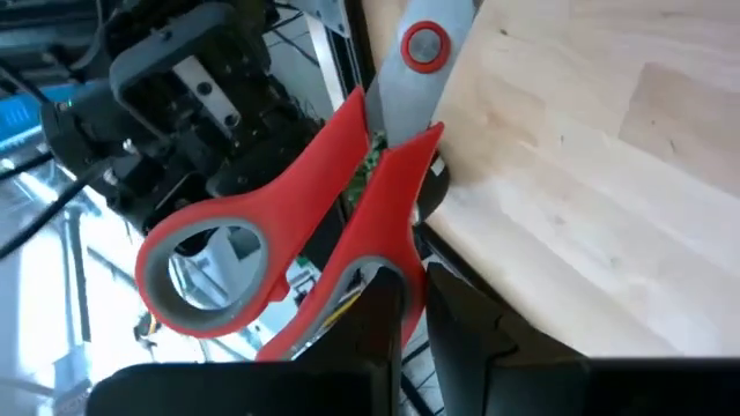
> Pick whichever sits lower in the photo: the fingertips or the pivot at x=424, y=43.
the fingertips
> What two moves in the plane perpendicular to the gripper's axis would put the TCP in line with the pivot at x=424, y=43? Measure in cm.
right by 0.5 centimetres, then up by 6.4 centimetres
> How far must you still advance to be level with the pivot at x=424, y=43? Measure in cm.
about 1.9 centimetres
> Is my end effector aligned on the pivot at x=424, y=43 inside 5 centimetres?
no
